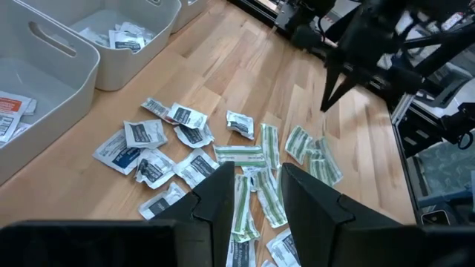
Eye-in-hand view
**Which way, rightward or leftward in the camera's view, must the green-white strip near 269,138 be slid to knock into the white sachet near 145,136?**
Leftward.

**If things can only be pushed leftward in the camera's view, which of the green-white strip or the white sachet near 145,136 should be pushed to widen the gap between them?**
The white sachet.

